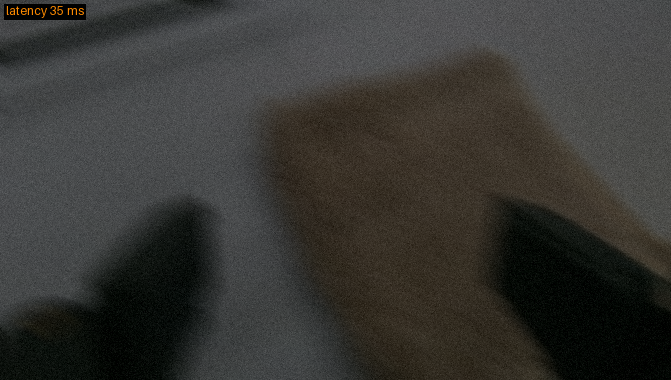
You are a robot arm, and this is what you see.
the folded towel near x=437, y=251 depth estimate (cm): 15.2
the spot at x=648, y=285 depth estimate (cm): 6.7
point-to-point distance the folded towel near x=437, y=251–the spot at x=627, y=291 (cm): 8.6
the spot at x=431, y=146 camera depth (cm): 17.4
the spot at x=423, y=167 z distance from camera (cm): 16.8
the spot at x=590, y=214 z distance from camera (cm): 17.9
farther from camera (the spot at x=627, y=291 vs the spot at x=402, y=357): spot at x=402, y=357
